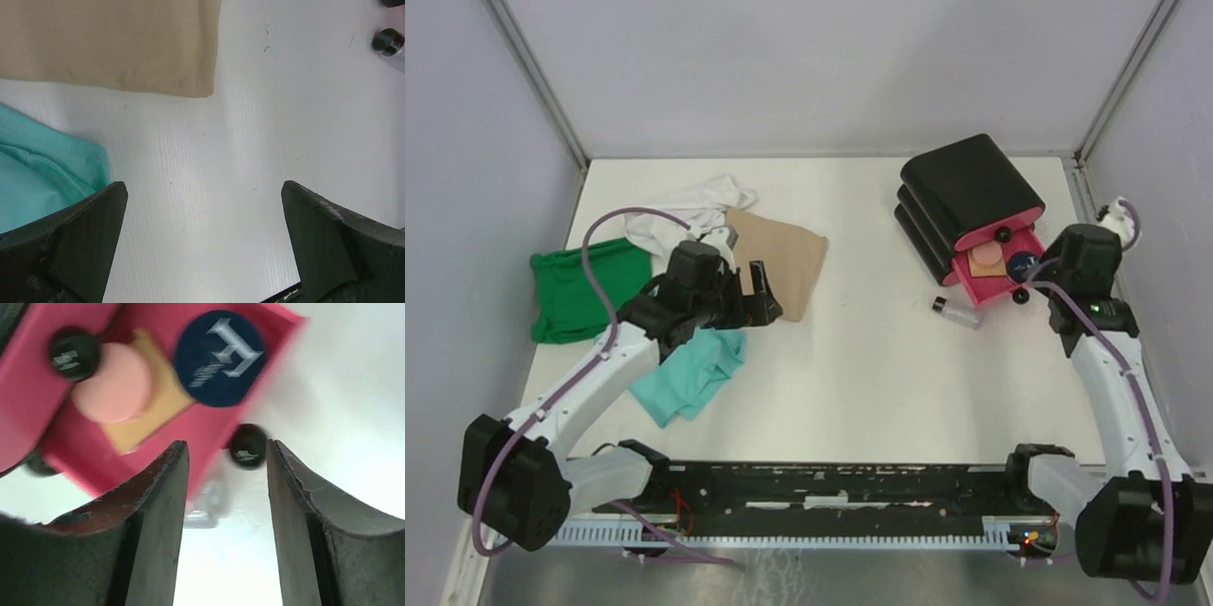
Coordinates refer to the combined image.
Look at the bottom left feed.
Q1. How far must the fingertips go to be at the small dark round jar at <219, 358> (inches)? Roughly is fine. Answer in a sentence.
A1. The separation between the fingertips and the small dark round jar at <219, 358> measures 4 inches.

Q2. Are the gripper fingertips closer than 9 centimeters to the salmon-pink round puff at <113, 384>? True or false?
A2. False

